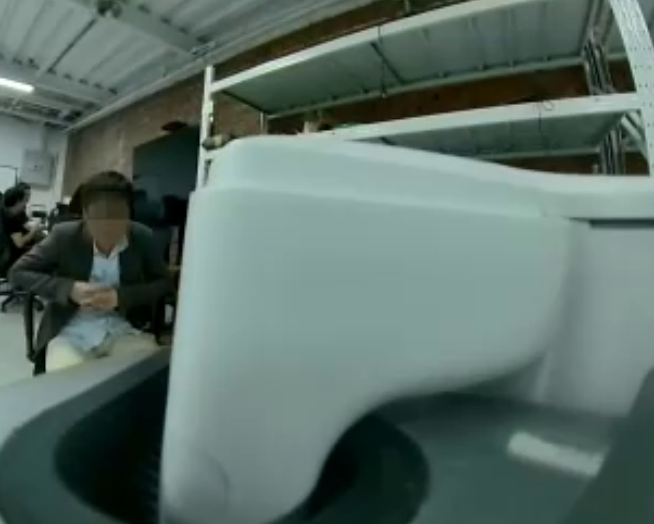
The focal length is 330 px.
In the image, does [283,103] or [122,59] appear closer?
[283,103]

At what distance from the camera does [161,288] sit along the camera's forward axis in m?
1.17

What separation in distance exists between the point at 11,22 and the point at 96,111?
171.9 cm

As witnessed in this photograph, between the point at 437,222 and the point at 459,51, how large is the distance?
64.90 inches

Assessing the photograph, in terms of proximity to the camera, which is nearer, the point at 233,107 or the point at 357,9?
the point at 357,9

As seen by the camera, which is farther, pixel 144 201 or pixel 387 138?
pixel 144 201

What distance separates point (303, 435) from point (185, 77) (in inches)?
129.23

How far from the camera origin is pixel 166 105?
2753 millimetres

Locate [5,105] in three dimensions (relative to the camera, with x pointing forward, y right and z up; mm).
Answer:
(2528, -4086, 1934)

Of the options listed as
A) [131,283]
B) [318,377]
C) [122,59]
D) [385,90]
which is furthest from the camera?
[122,59]

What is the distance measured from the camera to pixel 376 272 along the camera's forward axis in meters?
0.09

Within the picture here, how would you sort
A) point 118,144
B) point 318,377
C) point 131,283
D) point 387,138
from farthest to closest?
point 118,144 → point 387,138 → point 131,283 → point 318,377

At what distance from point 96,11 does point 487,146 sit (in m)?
2.47

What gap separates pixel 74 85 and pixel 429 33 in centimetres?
417.1

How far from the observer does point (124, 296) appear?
104.9 cm

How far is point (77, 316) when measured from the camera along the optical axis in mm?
997

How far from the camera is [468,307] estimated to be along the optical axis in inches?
3.95

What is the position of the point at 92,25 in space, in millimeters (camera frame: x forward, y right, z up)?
(1902, -1982, 2130)

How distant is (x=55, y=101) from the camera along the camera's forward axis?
9.579 ft

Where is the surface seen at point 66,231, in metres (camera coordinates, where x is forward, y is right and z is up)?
(0.923, -0.916, 0.071)

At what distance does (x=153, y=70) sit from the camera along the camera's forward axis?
2.86 m

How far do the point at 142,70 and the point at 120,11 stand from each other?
1.74 metres

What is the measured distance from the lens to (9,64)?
206.6 centimetres
